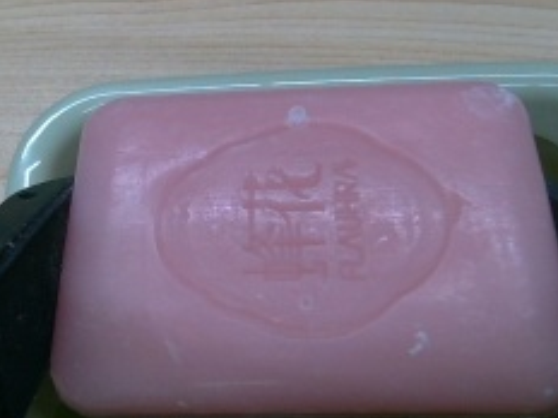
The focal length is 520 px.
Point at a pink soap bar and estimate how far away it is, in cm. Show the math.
Position in the image: (313, 267)
Endpoints: (65, 252), (555, 249)
Size in pixels = √((555 - 65)² + (252 - 249)²) = 490 px
Physical size ≈ 6.7 cm
Distance from the camera = focal length · physical size / size in pixels = 520 · 6.7 / 490 = 7.1 cm
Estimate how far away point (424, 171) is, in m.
0.072
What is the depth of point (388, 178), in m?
0.071
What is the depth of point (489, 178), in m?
0.071
